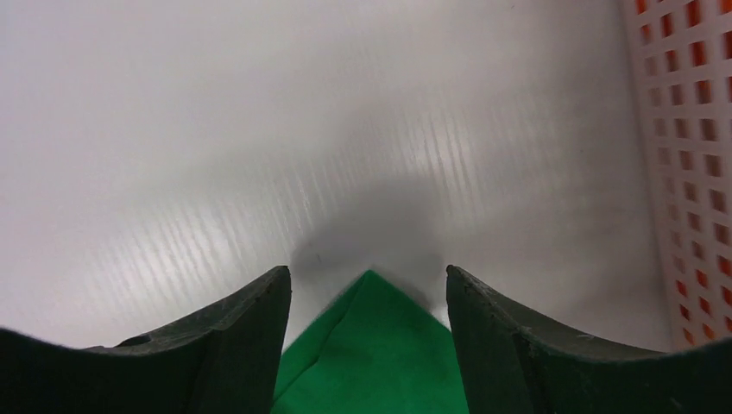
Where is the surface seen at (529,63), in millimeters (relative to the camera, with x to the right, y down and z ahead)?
(62, -59, 147)

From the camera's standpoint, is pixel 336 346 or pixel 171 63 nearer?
pixel 171 63

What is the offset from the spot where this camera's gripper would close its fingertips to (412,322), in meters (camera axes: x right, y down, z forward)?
(0.019, 0.022, 0.015)

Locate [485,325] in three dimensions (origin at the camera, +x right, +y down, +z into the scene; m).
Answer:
(0.030, 0.030, 0.100)

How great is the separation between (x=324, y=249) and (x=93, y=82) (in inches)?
4.34

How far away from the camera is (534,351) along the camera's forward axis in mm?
70

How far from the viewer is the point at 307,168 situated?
15.1 centimetres

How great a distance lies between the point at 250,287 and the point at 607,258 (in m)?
0.147

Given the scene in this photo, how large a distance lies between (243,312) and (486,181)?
4.20 inches

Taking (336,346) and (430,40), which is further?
(336,346)

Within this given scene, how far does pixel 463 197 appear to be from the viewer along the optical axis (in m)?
0.155

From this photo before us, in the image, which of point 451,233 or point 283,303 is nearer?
point 283,303

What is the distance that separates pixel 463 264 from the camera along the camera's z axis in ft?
0.525

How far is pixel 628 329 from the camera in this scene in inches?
6.61

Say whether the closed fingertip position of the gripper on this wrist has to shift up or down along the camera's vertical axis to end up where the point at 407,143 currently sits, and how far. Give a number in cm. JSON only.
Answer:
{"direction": "up", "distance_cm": 5.4}

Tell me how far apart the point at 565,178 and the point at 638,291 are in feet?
0.207

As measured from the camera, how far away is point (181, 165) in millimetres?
149

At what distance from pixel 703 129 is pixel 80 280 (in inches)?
9.38

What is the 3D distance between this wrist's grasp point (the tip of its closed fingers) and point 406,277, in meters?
0.020

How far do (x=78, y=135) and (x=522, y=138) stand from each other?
6.97 inches

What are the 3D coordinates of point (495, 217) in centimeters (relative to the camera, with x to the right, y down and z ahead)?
(5.2, 0.2, 15.7)

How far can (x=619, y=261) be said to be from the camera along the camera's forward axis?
162 millimetres

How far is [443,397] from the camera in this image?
6.70 inches

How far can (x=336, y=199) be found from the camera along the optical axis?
0.154m

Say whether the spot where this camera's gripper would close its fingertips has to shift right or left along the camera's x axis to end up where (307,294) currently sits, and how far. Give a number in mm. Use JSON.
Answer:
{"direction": "left", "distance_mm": 26}
